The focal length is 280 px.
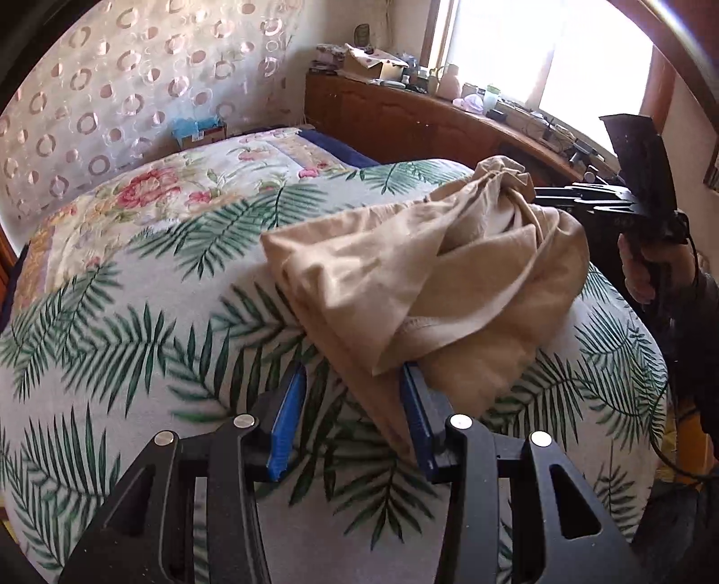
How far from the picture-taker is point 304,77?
147.0 centimetres

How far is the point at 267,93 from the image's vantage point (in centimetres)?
139.5

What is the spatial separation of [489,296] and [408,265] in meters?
0.045

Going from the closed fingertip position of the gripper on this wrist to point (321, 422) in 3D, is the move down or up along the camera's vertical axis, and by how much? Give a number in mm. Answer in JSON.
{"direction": "down", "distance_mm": 24}

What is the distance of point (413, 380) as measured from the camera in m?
0.101

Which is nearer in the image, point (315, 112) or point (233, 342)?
point (233, 342)

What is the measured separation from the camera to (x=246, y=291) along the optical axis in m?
0.170

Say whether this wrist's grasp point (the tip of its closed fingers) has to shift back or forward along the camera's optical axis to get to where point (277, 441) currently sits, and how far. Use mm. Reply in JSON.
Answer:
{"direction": "back", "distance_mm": 56}

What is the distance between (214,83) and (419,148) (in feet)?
4.335

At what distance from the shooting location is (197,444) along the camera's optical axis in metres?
0.070

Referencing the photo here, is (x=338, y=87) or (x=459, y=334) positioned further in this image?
(x=338, y=87)

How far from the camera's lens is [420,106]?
1083 mm

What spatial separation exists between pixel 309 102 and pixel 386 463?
2136 mm

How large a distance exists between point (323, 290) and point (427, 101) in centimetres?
137.5

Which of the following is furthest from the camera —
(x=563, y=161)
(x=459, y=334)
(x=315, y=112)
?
(x=315, y=112)

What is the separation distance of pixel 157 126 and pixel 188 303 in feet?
5.804

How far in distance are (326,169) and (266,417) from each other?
0.915m

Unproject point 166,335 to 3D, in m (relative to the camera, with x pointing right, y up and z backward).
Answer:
(-0.116, -0.021, -0.144)

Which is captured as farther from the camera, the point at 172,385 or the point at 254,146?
the point at 254,146

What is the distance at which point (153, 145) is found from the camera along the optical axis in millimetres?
1159

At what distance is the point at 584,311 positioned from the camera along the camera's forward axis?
0.202 metres

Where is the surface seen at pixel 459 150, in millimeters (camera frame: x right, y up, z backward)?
(492, 692, -1067)

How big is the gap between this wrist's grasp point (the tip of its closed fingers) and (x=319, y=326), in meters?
0.032

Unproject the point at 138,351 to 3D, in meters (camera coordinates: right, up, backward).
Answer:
(-0.134, -0.031, -0.134)

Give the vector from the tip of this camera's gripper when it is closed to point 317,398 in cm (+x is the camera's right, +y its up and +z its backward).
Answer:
(-1.7, -1.4, -0.2)

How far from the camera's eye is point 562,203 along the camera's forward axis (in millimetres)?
181

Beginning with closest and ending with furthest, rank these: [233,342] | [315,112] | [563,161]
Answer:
[233,342], [563,161], [315,112]
